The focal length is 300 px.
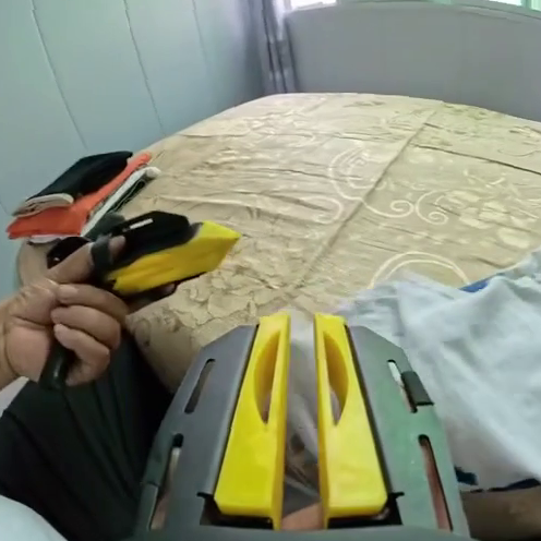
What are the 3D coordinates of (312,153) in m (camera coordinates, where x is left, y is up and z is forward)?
(-0.113, 0.340, 0.852)

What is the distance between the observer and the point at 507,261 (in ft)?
1.345

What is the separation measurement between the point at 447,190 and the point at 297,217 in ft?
1.128

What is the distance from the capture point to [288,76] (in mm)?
2318

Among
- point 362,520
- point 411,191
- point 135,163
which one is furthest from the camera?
point 135,163

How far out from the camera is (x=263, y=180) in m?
0.755

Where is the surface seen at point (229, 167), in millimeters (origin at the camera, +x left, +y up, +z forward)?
(121, 300, 873)

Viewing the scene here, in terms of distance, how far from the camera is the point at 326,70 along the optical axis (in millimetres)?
2147

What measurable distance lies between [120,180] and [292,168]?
1.620 feet

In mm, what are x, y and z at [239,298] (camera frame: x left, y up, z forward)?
(45, -39, 439)

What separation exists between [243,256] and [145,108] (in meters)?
1.814

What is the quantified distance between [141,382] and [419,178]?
706mm

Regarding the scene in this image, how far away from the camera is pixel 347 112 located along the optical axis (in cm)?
118.3

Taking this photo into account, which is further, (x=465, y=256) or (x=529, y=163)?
(x=529, y=163)

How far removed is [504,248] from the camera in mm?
436

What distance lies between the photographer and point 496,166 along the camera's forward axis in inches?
26.71

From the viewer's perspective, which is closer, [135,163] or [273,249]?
[273,249]

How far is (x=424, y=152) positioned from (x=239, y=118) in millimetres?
903

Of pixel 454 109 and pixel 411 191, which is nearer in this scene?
pixel 411 191

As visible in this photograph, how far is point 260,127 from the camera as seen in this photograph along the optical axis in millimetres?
1171

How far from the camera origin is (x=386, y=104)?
1.269m

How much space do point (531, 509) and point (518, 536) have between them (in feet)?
0.111

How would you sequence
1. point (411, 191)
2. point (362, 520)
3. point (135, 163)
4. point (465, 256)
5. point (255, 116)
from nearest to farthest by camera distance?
point (362, 520) → point (465, 256) → point (411, 191) → point (135, 163) → point (255, 116)
